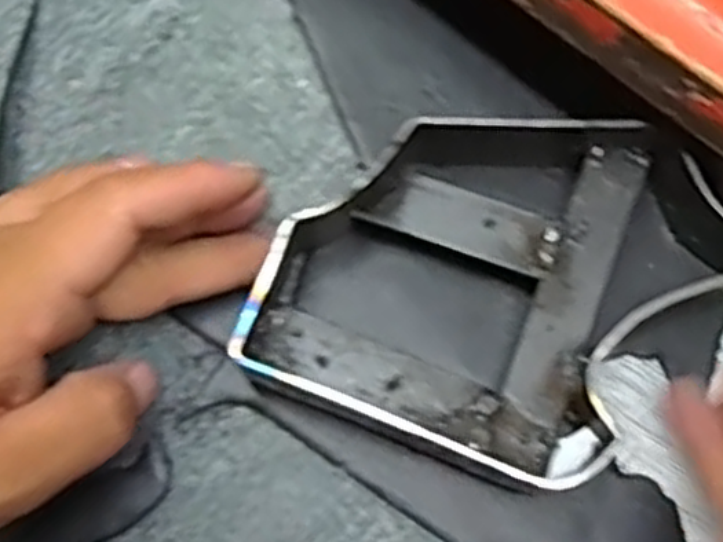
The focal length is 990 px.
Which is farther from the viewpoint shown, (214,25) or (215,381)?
(214,25)

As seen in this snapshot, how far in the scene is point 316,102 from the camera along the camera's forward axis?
0.325m

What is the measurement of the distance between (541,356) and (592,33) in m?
0.091

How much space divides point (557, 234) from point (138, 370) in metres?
0.128

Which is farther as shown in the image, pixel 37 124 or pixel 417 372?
pixel 37 124

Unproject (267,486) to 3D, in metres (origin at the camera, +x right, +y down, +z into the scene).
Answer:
(-0.028, 0.064, 0.293)

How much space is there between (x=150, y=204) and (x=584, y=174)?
128mm

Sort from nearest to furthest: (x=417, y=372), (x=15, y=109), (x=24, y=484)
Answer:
(x=24, y=484) → (x=417, y=372) → (x=15, y=109)

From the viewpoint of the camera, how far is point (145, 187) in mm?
260

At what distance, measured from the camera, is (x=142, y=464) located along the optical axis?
29.5cm

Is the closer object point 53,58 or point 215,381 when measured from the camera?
point 215,381

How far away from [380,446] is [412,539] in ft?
0.093

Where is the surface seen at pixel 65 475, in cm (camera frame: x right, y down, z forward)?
(-7.6, 5.3, 25.7)

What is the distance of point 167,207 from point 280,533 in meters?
0.101

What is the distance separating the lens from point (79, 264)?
0.253 metres

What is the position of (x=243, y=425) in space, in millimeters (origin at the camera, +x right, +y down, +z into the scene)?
(-35, 46, 298)

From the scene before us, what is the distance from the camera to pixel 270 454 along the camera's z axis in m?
0.296

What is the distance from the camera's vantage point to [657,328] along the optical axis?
30.4 cm

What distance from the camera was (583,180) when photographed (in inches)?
11.68

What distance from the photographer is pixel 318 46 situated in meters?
0.330

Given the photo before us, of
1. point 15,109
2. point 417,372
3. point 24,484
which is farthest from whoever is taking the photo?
point 15,109

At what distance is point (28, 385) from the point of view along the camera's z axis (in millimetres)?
255

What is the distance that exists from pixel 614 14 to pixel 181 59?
0.480 feet
